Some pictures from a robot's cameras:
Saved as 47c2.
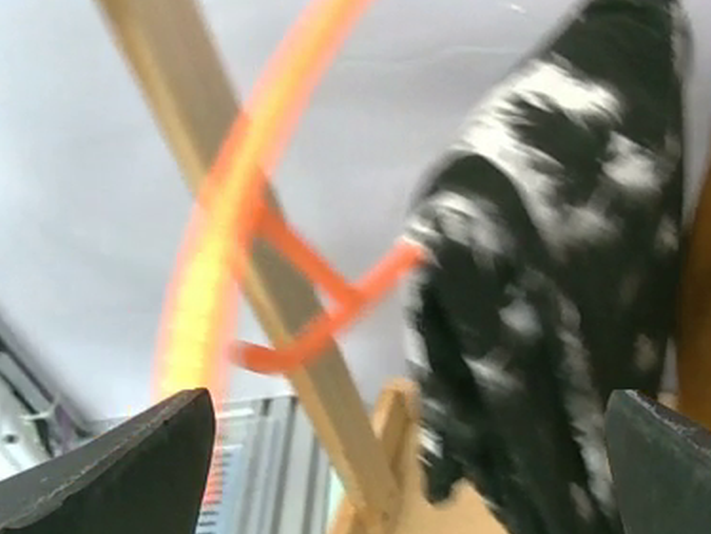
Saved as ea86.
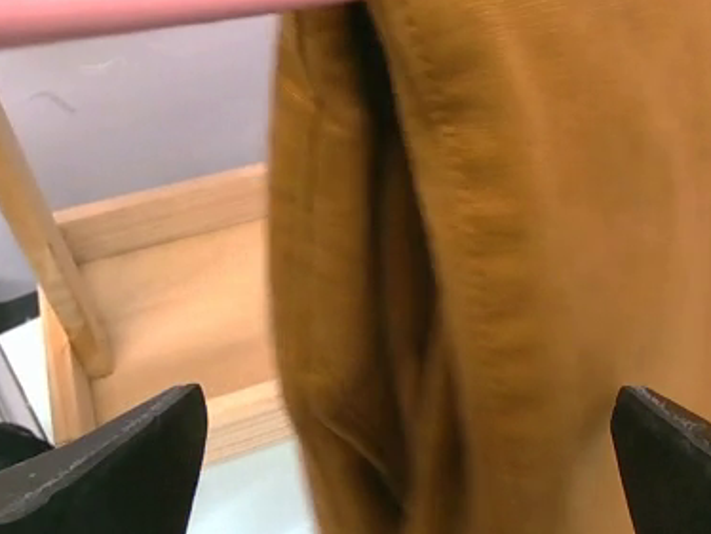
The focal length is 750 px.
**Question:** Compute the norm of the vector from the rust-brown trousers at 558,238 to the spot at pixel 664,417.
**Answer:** ~36 mm.

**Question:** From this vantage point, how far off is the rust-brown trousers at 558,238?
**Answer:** ~115 mm.

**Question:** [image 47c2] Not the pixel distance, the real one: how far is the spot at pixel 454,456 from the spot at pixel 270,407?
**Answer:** ~478 mm.

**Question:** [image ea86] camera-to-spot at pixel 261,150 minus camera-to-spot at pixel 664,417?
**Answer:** ~617 mm.

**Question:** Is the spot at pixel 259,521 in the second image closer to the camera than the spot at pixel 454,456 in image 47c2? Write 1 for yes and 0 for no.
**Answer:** 0

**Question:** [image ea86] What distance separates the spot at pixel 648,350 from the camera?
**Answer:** ~145 mm.

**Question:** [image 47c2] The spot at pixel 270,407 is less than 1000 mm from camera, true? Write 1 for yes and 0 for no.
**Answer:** 1

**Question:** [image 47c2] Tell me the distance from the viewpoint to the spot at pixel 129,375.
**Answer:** ~767 mm.

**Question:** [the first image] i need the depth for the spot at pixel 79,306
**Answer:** ~710 mm.

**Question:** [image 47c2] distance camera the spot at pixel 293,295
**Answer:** ~449 mm.

